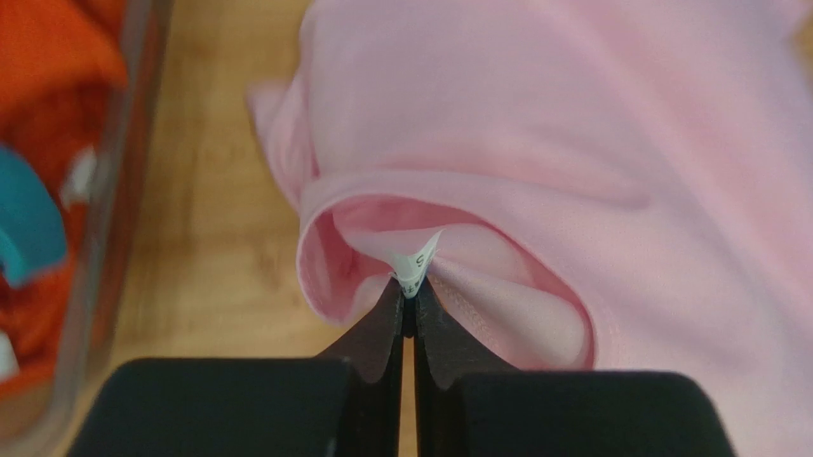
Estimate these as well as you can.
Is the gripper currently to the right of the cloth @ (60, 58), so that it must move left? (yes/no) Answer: yes
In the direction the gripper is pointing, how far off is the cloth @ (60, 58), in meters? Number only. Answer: 0.137
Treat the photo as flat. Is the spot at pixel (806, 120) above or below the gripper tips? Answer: above
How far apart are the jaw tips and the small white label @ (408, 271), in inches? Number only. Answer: 0.8
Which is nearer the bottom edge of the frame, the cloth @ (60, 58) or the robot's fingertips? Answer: the robot's fingertips
